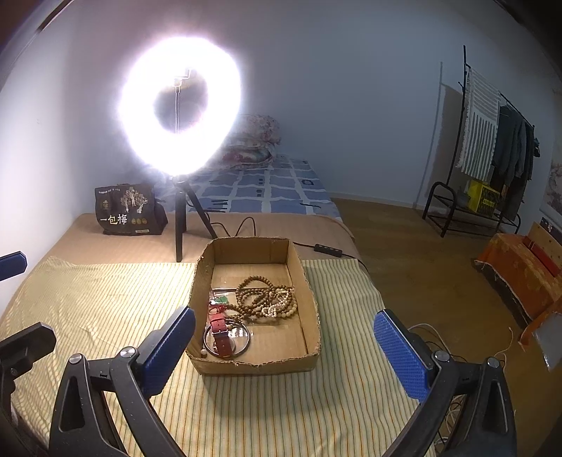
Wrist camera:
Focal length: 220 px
1. The surface at 154,91 is how far from the surface at 198,383? Measure in cm. Just the number.
53.4
2. I'd like the distance from the camera to the surface at 135,191. Measure in cm. Just the number.
47.1
3. nearer the camera? the surface at 154,91 or the surface at 288,172
surface at 154,91
4. Of the surface at 206,199 and the surface at 198,383, which sits deeper in the scene?
surface at 206,199
5. What's the camera's distance to the surface at 293,147? Measure in cm. Just the number.
159.0
6. Find the real distance, not the image one, between the surface at 288,172 and the surface at 206,199. Measure in cm. Just the number.
57.7
7. What depth does the camera see the surface at 274,175 at? Measure in cm. Just the number.
112.9
